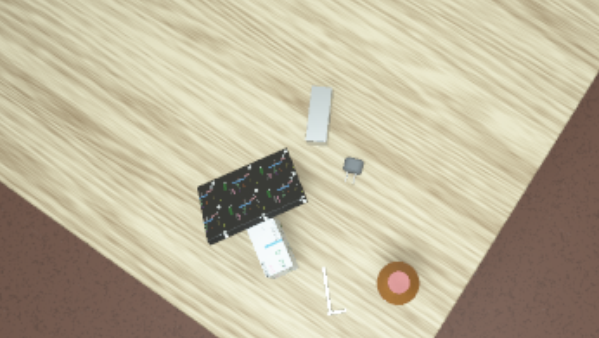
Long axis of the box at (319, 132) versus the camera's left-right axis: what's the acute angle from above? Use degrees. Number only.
84
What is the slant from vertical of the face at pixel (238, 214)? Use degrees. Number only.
50
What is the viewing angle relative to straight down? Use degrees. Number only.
12
